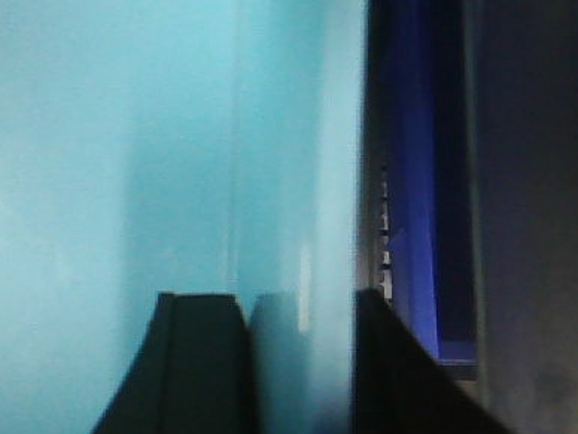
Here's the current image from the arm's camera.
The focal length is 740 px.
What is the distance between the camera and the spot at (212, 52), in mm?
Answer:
The camera is 183mm from the spot at (212, 52).
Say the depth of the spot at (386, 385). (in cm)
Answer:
8.5cm or so.
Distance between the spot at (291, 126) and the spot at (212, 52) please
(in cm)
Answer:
7.6cm or so.
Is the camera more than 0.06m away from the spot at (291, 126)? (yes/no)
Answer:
Yes
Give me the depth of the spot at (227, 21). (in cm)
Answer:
That's 18.2cm.
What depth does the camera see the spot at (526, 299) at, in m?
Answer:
The depth is 0.225m.
